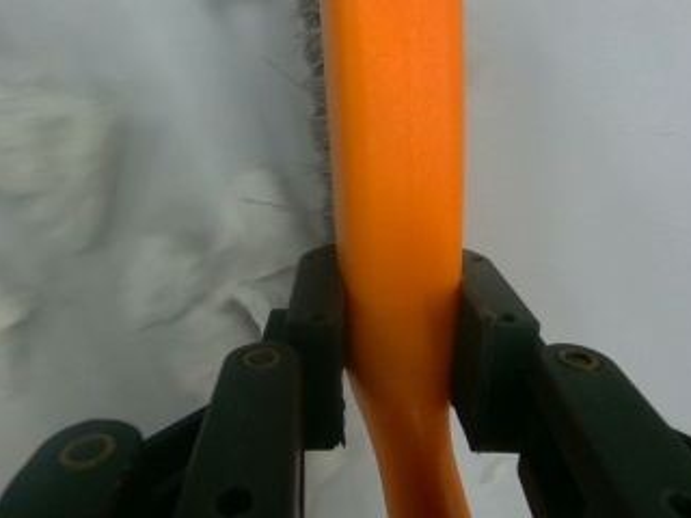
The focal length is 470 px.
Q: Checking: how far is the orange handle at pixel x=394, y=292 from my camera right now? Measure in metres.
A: Somewhere near 0.086 m.
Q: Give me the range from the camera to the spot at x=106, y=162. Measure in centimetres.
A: About 14.1 cm.
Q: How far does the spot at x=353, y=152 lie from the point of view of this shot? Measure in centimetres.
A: Approximately 8.2 cm.
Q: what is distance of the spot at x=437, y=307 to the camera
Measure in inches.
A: It's roughly 3.4 in from the lens.
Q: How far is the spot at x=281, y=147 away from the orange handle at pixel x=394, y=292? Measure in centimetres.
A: Best guess: 8.7 cm.
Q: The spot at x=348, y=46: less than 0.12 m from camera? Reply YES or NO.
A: YES
